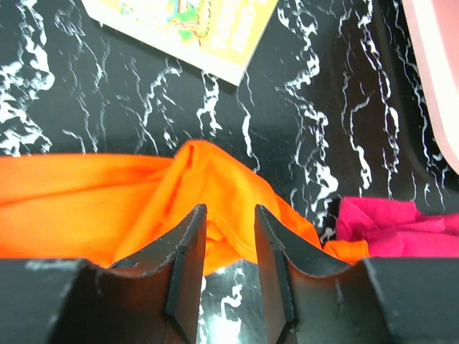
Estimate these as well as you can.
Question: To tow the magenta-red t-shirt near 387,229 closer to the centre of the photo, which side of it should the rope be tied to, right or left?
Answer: Left.

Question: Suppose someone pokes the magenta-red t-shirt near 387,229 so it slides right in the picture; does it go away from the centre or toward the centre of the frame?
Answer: Away from the centre.

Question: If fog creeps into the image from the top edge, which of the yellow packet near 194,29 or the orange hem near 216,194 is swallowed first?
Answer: The yellow packet.

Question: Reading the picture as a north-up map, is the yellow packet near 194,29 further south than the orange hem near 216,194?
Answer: No.

